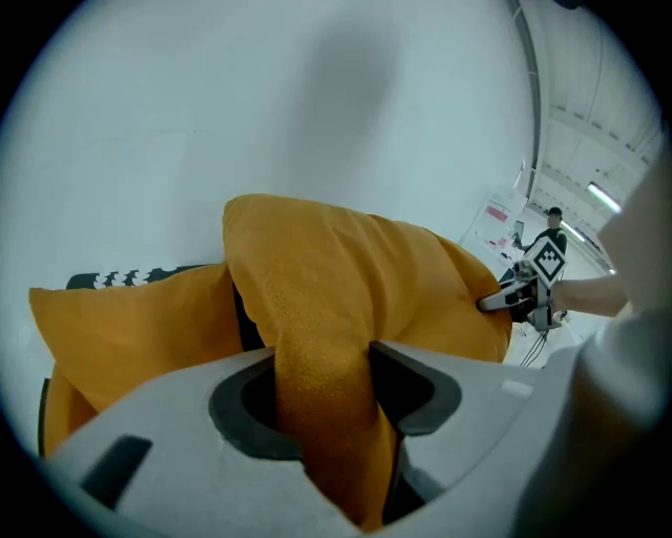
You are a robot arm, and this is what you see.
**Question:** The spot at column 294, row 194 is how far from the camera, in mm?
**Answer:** The spot at column 294, row 194 sits about 345mm away.

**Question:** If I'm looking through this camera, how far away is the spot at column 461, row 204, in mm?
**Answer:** It's roughly 767mm from the lens.

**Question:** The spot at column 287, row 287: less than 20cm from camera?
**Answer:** Yes.

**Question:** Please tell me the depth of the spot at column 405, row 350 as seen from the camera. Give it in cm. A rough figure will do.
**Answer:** Its depth is about 9cm.

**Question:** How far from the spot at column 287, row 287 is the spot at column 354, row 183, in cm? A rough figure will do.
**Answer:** Around 39cm, point to point.

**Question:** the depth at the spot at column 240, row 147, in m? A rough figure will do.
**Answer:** 0.23m or so.

